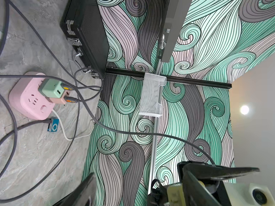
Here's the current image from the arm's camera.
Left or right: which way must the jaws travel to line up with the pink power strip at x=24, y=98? left
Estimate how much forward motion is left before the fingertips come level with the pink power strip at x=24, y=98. around 18.2 cm
